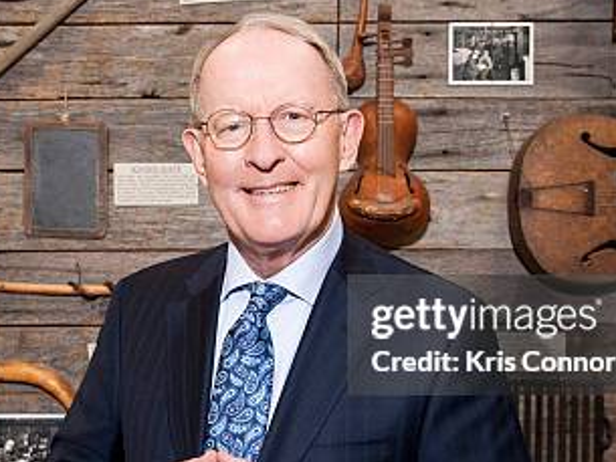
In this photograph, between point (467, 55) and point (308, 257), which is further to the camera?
point (467, 55)

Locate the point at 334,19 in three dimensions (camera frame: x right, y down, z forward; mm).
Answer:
(64, -521, 2572)

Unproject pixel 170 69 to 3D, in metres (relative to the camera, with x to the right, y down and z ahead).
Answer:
(-0.34, -0.40, 2.57)

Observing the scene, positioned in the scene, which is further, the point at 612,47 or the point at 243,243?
the point at 612,47

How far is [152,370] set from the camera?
148 cm

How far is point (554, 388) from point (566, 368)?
0.14 meters

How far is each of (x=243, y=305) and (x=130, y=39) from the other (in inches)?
49.7

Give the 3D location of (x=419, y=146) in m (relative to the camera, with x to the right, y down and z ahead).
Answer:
(0.27, -0.21, 2.61)

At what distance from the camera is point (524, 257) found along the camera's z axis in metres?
2.55

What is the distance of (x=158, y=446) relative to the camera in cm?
141

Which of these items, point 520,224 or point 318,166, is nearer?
point 318,166

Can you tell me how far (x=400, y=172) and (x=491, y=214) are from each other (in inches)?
12.5

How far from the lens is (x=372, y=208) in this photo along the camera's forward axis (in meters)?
2.38

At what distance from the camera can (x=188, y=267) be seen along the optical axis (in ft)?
5.26

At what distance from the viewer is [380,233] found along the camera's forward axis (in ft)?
8.14

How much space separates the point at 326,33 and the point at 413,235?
0.54 m

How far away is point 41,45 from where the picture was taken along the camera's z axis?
100 inches

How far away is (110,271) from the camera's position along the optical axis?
2.56 meters

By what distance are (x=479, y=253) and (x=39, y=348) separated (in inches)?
43.8

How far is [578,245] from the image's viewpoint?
2.48 metres

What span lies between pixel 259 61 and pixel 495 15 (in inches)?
54.1
